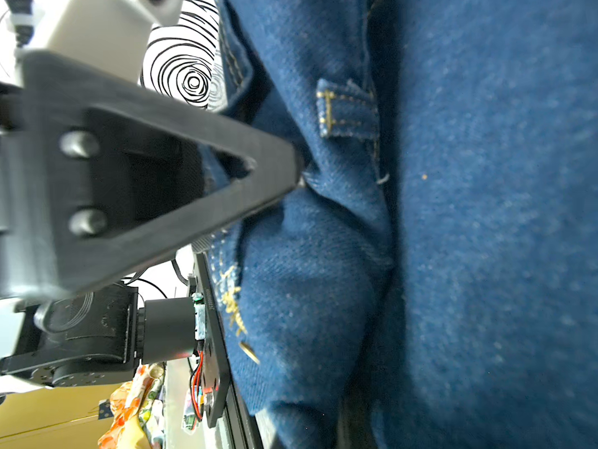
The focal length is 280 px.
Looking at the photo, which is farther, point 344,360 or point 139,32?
point 139,32

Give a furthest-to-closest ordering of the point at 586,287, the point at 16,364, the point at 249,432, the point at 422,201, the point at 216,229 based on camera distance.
the point at 16,364 → the point at 249,432 → the point at 216,229 → the point at 422,201 → the point at 586,287

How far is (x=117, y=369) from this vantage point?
278 millimetres

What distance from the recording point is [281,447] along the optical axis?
0.06 meters

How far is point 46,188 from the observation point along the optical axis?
8.3 centimetres

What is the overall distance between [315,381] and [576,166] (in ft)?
0.23

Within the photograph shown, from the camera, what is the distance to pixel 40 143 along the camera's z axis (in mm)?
82

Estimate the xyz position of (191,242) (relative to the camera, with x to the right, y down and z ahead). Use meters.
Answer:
(-0.033, 0.005, 0.090)

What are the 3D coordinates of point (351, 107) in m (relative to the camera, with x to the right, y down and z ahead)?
(0.013, -0.026, 0.066)

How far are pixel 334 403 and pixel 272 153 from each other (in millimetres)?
66

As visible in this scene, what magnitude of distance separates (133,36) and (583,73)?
0.12 m

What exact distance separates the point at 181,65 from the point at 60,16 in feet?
1.63

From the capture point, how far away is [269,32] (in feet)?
0.22

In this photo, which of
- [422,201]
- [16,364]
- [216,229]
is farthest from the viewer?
[16,364]

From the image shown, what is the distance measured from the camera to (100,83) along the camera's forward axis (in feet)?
0.28

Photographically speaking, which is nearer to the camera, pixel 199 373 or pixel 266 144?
pixel 266 144

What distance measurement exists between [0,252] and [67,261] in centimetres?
2.0

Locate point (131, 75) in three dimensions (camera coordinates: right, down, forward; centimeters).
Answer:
(-5.6, -4.7, 10.0)

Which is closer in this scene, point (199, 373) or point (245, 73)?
point (245, 73)

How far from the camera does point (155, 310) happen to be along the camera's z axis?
311 millimetres

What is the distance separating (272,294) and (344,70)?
5.7 cm

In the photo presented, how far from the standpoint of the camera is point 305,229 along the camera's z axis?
0.08 metres

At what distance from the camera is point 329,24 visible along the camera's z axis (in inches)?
2.51
